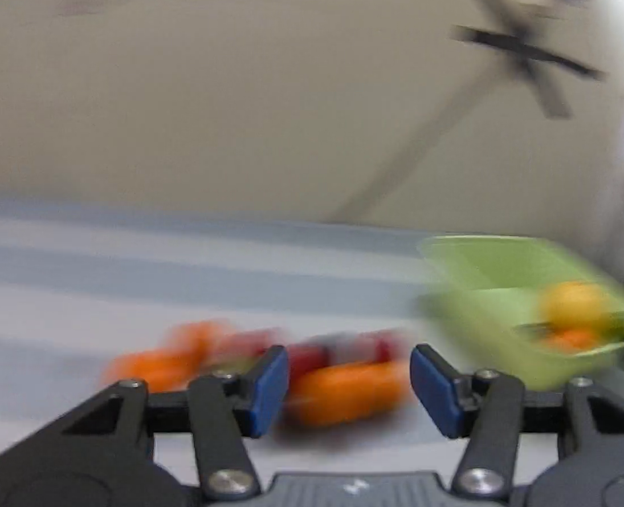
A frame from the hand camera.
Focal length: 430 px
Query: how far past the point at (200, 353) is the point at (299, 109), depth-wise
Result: 19.1 centimeters
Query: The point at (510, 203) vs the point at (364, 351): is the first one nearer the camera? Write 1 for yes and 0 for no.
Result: 0
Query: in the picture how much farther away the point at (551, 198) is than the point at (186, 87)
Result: 15.0 centimeters
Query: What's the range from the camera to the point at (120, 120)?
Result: 39.0 centimeters
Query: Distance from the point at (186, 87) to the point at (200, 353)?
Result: 27.7 centimeters
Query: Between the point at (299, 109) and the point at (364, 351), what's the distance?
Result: 27.4 centimeters
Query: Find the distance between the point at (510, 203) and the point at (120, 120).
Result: 49.0 centimeters
